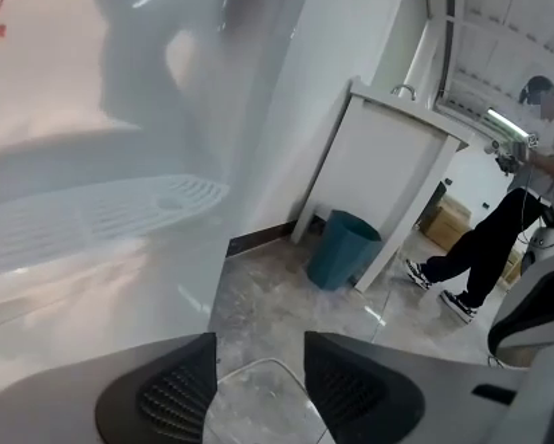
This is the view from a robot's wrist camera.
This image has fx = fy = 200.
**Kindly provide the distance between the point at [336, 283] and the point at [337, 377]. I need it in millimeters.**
798 mm.

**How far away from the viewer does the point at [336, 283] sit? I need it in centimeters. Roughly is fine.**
81 cm.

